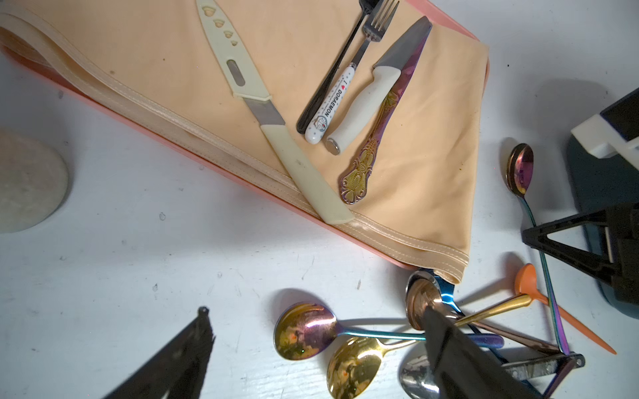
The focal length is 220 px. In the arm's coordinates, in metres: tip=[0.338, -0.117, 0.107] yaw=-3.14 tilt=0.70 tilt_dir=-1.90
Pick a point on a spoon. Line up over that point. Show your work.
Spoon: pixel (519, 169)
Spot straight below the gripper: (287, 282)
Error right in the picture ≈ 0.258 m
Error up in the picture ≈ 0.106 m
Picture right, in the arm's axes = (cos(yaw), sin(yaw)) = (cos(-3.14), sin(-3.14)) = (-1.000, -0.002)
Picture up, in the arm's axes = (-sin(yaw), cos(yaw)) = (0.002, -1.000)
Move = error right × picture right + error up × picture up = 0.258 × (-1.000, -0.002) + 0.106 × (0.002, -1.000) = (-0.258, -0.107) m
Goal = tip + move = (0.338, -0.117) + (-0.258, -0.107) = (0.080, -0.224) m
Length of the move = √((-0.258)² + (-0.107)²) = 0.279 m
Lined up before the move (within 0.02 m)? 0.279 ≥ 0.02, so no
